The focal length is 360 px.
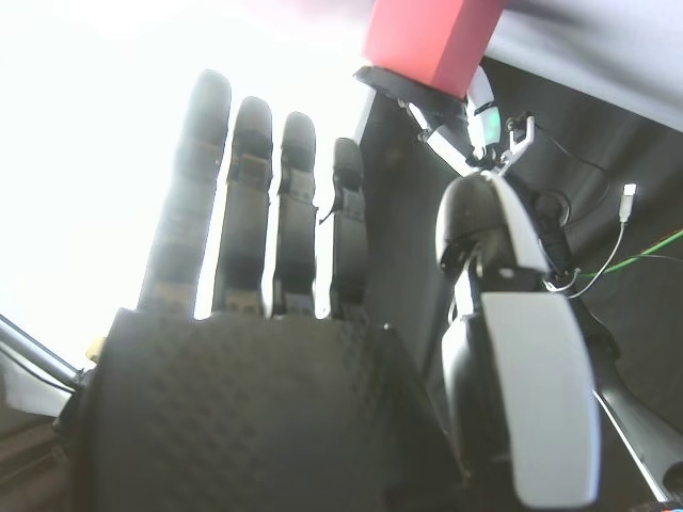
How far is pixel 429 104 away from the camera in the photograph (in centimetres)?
36.7
